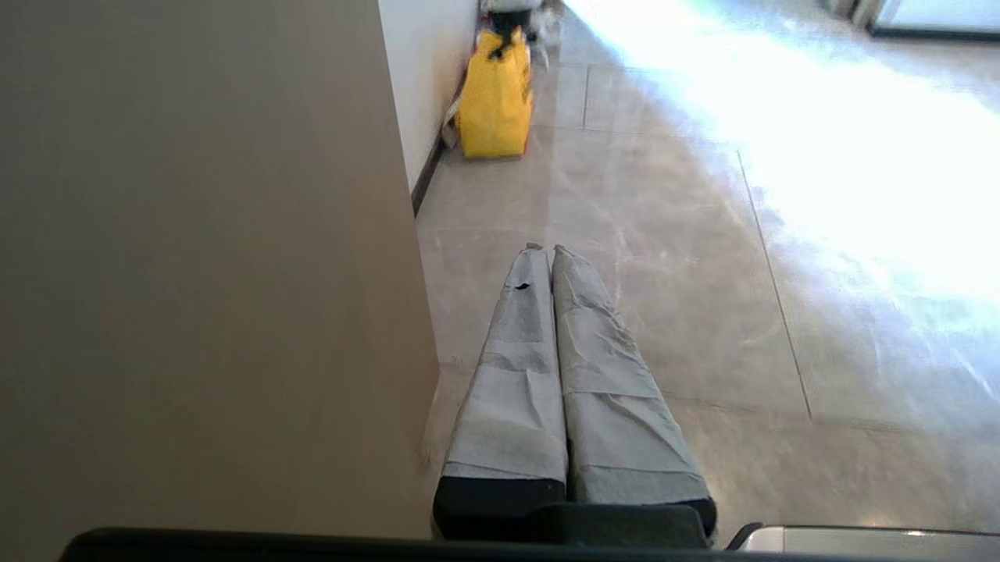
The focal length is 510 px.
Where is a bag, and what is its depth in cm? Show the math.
Position in the image: (494, 104)
Endpoints: (494, 33), (494, 156)
Apparent size = 156 - 33 = 123 px
Real size ≈ 31.1 cm
Depth = focal length · real size / apparent size = 510 · 31.1 / 123 = 129.0 cm
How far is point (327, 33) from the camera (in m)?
0.287
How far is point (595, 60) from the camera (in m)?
1.728
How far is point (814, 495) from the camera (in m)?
0.737
